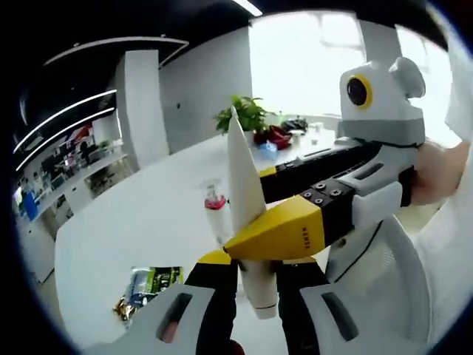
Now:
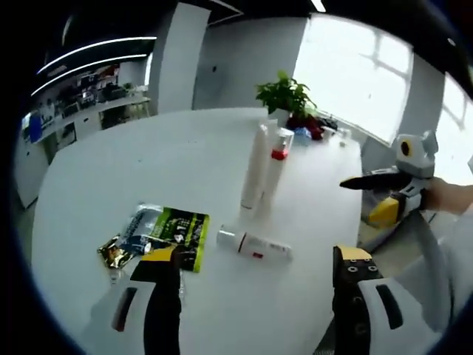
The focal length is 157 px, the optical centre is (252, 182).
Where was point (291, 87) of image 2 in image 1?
[245, 106]
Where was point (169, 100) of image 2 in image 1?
[146, 148]
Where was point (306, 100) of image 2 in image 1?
[263, 113]
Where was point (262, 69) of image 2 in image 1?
[222, 91]
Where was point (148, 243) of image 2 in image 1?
[144, 298]
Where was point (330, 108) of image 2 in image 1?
[294, 108]
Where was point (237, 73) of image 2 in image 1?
[200, 103]
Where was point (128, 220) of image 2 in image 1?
[129, 283]
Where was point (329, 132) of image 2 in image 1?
[298, 134]
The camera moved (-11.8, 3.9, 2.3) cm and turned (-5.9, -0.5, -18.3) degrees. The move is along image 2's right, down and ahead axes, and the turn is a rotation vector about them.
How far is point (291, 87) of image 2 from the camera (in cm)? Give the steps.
In image 1: (245, 106)
Lens distortion: too large to triangulate
Depth ≈ 82.5 cm
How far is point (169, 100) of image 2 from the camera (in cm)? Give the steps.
In image 1: (146, 148)
Lens distortion: too large to triangulate
Depth ≈ 210.0 cm
